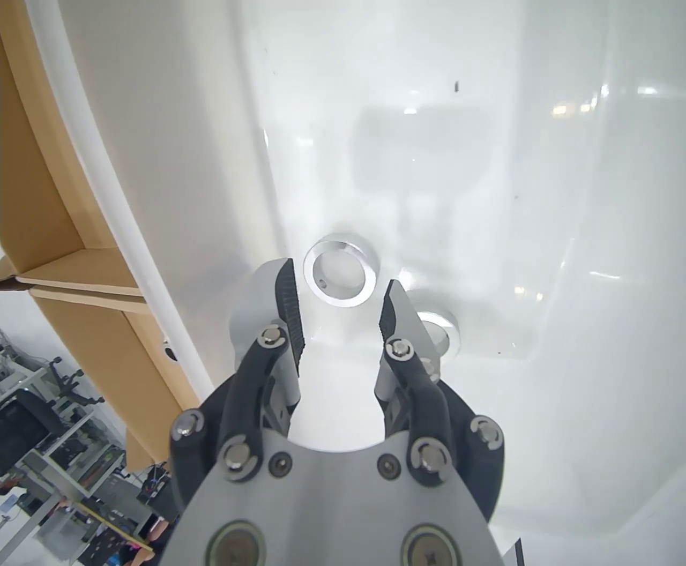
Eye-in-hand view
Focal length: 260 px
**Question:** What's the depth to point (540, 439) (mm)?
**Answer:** Depth: 207 millimetres.

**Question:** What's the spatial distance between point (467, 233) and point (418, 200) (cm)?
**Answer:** It's about 3.4 centimetres.

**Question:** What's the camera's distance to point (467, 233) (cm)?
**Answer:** 14.7 centimetres.

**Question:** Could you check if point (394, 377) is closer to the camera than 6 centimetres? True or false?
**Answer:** False.

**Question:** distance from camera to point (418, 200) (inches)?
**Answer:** About 5.8 inches from the camera.

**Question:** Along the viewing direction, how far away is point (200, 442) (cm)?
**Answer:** That's 6.6 centimetres.

